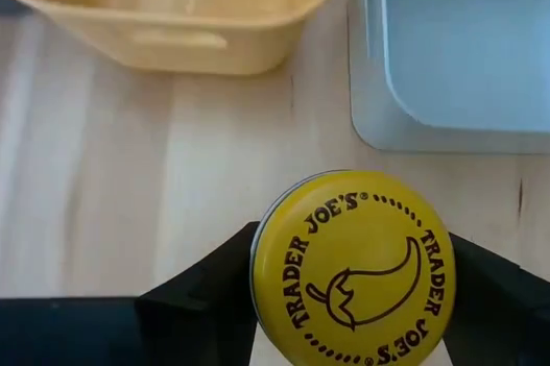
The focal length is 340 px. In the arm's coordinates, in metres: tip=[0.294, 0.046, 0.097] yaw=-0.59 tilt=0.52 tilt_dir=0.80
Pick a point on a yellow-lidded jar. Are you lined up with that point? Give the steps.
Yellow-lidded jar: at (353, 267)
Spot straight below the gripper: (334, 241)
Offset right in the picture ≈ -0.003 m
Offset up in the picture ≈ -0.006 m
Picture right, in the arm's axes = (cos(yaw), sin(yaw)) = (cos(-0.59), sin(-0.59)) = (0.831, -0.556)
Picture up, in the arm's axes = (-sin(yaw), cos(yaw)) = (0.556, 0.831)
Move = offset right · picture right + offset up · picture up = -0.003 · (0.831, -0.556) + (-0.006) · (0.556, 0.831) = (-0.006, -0.003) m
New position = tip + move = (0.294, 0.046) + (-0.006, -0.003) = (0.288, 0.043) m
Distance to move = √((-0.006)² + (-0.003)²) = 0.007 m
Lined up (within 0.02 m)? 0.007 < 0.02, so yes
